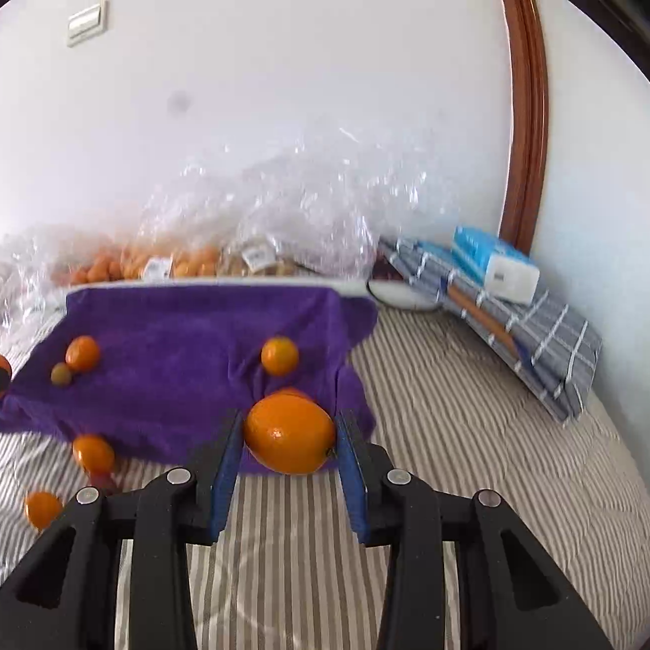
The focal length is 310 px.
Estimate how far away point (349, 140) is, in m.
0.304
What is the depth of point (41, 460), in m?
0.194
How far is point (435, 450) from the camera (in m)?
0.213
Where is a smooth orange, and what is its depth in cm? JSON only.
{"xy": [289, 434], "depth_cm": 10.4}
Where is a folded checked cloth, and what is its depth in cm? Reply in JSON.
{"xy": [528, 330], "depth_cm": 23.8}
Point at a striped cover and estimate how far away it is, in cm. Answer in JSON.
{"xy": [483, 450], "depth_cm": 20.6}
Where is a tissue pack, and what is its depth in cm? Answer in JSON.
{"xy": [495, 263], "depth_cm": 31.3}
